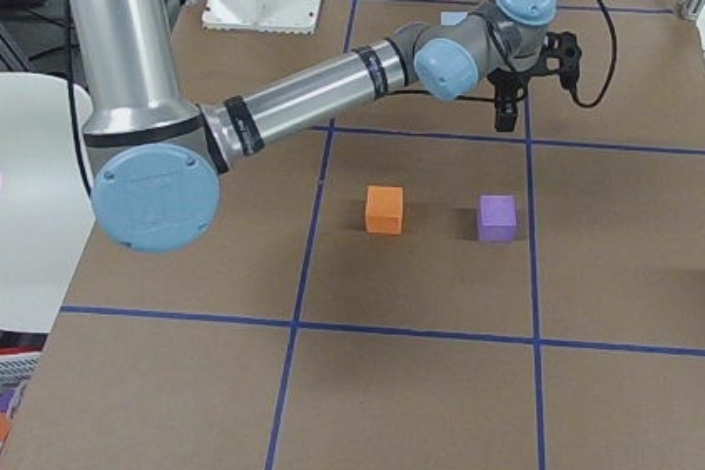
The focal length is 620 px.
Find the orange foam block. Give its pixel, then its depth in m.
(385, 204), 1.076 m
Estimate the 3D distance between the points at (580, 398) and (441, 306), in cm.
25.6
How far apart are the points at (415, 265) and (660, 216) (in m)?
0.463
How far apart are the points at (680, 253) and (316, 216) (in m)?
0.654
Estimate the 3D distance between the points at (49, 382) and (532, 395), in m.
0.754
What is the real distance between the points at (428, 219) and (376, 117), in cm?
25.7
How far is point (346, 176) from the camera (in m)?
1.183
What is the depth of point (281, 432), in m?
0.927
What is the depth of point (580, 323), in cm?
102.1
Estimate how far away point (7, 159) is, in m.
1.568
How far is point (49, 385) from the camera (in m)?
0.962
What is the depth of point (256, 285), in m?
1.060
